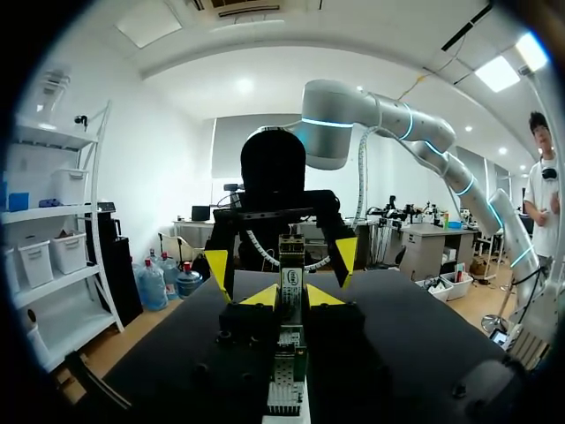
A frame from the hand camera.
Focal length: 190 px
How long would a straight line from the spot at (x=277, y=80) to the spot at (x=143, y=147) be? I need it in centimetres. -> 189.5 centimetres
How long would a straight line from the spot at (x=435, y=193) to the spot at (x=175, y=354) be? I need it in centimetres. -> 351.4 centimetres
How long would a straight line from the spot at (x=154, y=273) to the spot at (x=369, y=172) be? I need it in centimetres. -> 328.3 centimetres
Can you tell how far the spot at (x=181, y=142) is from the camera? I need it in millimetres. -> The depth is 2449 millimetres.
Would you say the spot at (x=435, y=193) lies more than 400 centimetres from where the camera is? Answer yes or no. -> No.
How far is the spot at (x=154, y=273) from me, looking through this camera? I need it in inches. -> It's 51.1 inches away.
